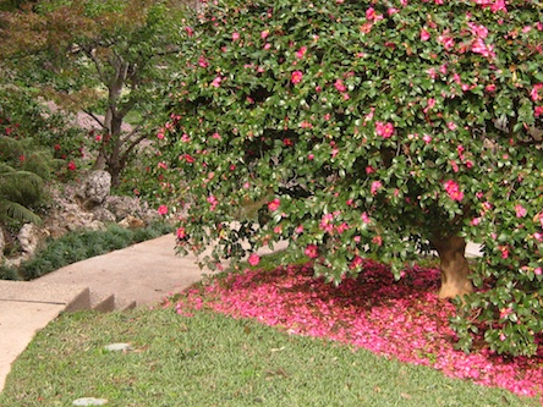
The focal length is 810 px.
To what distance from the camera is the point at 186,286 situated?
21.6 ft

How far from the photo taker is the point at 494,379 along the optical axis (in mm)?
4468

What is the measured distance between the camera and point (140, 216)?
9.87 meters

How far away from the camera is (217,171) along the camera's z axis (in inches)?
201

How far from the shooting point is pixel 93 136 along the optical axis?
11429mm

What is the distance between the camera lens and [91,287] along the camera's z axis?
21.8 ft

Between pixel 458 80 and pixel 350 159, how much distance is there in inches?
28.6

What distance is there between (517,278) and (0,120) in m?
8.24

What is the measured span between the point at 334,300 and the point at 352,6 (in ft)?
6.56

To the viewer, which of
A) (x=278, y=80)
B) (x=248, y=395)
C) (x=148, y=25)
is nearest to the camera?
(x=248, y=395)

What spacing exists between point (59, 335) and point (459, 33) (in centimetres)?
282

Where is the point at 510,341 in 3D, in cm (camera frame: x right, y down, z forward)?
(130, 75, 433)

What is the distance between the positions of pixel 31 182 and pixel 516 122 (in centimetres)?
600

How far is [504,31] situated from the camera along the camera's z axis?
4.43m

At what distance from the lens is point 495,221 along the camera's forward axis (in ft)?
14.4

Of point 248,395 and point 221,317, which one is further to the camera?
point 221,317

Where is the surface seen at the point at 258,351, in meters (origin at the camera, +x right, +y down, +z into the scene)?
(-0.07, 0.84, 4.57)

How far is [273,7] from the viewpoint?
507 centimetres

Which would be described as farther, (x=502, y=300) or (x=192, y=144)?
(x=192, y=144)

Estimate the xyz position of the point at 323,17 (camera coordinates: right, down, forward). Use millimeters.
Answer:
(315, -1120, 4831)

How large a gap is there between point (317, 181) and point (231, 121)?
66 cm

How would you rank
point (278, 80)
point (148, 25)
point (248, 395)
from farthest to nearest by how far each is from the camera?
point (148, 25) > point (278, 80) > point (248, 395)
